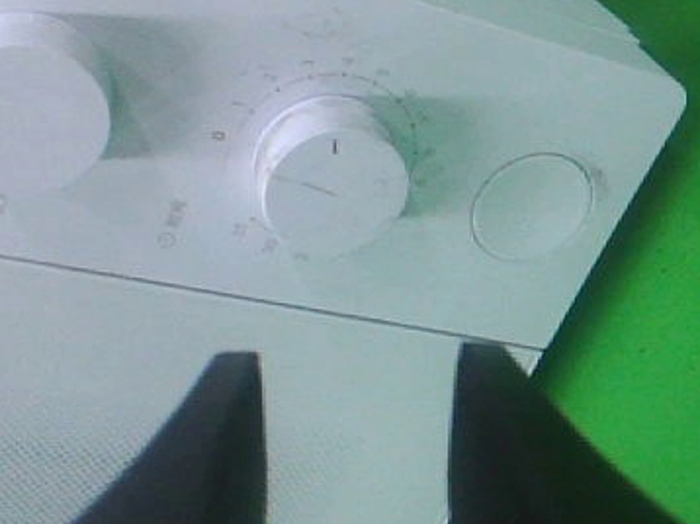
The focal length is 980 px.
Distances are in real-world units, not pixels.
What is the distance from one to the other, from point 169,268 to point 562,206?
0.106 meters

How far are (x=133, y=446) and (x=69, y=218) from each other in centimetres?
16.1

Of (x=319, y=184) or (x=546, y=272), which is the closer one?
(x=319, y=184)

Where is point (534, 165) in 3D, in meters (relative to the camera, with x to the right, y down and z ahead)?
(0.049, -0.026, 0.257)

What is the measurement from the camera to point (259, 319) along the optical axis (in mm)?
270

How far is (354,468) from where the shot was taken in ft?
1.027

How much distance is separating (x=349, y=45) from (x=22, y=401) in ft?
0.436

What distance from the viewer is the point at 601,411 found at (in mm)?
297

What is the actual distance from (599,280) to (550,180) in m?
0.062

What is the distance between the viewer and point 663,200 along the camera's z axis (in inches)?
11.33

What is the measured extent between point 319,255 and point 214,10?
65 mm

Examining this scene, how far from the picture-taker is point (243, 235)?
0.253 m

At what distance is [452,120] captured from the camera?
0.244 meters

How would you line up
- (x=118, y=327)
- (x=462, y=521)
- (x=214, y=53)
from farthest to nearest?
(x=118, y=327), (x=214, y=53), (x=462, y=521)

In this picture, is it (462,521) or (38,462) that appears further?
(38,462)

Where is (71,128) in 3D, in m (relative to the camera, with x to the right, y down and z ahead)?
(-0.061, -0.029, 0.211)

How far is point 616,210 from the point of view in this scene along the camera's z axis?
0.890 ft

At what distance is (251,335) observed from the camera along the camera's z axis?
27.3 centimetres

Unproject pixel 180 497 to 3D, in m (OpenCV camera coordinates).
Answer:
(-0.015, 0.021, 0.090)

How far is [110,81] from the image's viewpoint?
0.707 ft

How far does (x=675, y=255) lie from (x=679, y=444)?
0.052 meters

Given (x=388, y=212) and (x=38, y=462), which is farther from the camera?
(x=38, y=462)

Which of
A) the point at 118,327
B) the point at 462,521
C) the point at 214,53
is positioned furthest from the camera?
the point at 118,327
